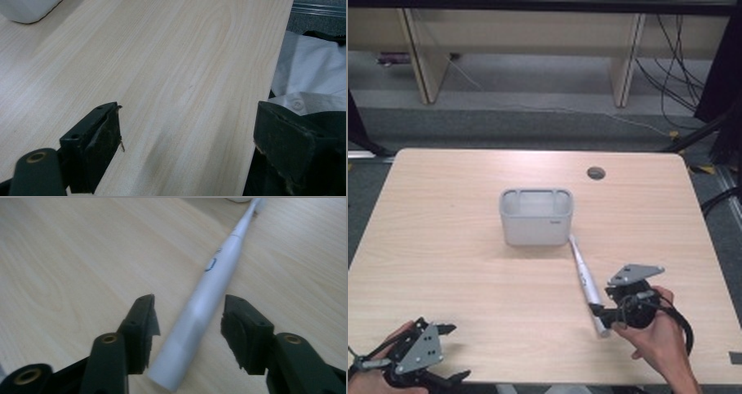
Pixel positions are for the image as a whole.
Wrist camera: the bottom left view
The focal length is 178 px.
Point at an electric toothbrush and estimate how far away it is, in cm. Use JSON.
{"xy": [204, 308], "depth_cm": 14.7}
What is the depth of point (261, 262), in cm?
18.1
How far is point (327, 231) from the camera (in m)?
0.19
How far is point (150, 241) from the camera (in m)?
0.20
